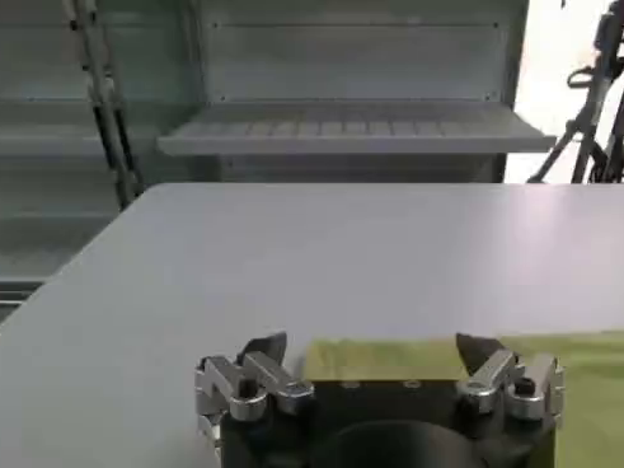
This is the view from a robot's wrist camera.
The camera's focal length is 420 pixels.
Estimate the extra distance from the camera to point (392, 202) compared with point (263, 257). Seen from the camera, point (392, 202) lies further off than point (263, 257) by about 9.1 cm.
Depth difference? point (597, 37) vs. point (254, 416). Taking point (254, 416) as the reference, point (597, 37) is farther away by 96.7 cm.
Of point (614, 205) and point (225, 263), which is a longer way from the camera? Comparing point (614, 205) with point (225, 263), the object at greater depth is point (614, 205).
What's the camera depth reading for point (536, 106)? The distance from the camera to point (536, 106) comes out to 124.4 cm.
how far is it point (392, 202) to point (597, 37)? The straight-line distance between point (392, 202) and point (597, 37) is 106.0 cm.
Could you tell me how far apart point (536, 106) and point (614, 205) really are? Point (536, 106) and point (614, 205) sit about 93.8 cm from each other.
